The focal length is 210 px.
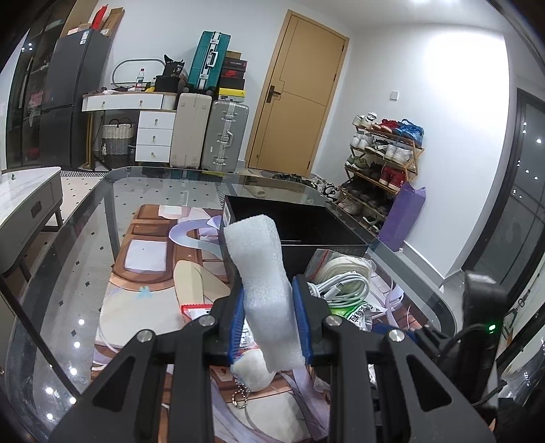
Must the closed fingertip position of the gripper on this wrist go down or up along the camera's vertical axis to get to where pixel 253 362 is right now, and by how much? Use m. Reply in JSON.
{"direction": "down", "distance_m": 0.071}

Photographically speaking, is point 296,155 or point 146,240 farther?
point 296,155

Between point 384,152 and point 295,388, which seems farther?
point 384,152

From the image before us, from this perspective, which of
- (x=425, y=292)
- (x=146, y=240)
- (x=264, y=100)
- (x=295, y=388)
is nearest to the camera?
(x=295, y=388)

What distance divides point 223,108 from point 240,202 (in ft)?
5.60

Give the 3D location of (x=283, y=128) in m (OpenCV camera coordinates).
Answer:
(0.150, -1.219, 2.399)

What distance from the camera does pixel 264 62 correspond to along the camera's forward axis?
1.85 m

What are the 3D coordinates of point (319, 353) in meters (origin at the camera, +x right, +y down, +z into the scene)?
(0.017, 0.046, 0.065)

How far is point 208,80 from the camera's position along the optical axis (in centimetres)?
148.3

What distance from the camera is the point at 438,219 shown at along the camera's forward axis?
1254mm

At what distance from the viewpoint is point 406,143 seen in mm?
1310

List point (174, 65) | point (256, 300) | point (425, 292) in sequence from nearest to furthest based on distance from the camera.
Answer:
point (256, 300) → point (425, 292) → point (174, 65)

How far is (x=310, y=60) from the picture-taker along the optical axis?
1.97 m

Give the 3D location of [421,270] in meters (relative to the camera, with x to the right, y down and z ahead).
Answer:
(1.223, 0.355, 1.366)

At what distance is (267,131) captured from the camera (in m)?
2.36

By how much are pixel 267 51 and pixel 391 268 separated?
2514mm

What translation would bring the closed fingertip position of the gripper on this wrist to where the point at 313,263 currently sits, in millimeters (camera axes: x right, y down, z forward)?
(47, 6, 96)

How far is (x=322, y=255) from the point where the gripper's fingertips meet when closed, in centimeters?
10.9

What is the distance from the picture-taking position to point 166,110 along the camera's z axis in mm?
1471

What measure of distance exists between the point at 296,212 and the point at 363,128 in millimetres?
1788

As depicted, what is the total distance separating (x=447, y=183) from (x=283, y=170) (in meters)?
2.01

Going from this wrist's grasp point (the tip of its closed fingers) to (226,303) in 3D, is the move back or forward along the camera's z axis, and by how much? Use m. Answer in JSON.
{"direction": "back", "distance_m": 0.036}

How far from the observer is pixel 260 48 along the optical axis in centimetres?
173.0

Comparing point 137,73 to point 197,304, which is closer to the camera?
point 197,304

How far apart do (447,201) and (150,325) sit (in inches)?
70.75

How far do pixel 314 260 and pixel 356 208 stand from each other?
1.90 metres

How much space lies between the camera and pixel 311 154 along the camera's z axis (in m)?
2.73
